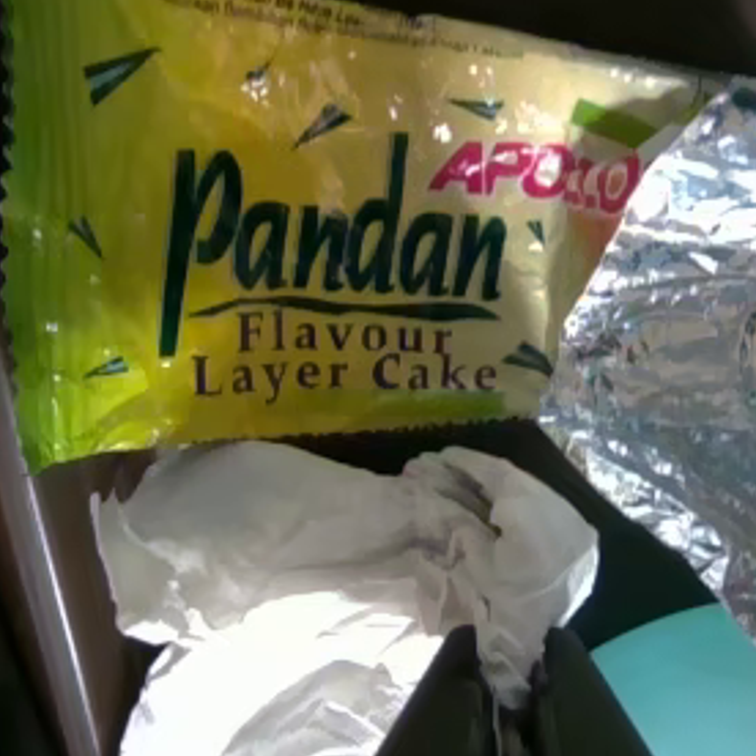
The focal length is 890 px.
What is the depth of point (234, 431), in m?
0.113
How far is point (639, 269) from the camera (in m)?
0.113
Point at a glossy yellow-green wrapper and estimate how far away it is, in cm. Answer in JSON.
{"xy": [321, 179], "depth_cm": 10.5}
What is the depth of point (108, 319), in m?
0.102
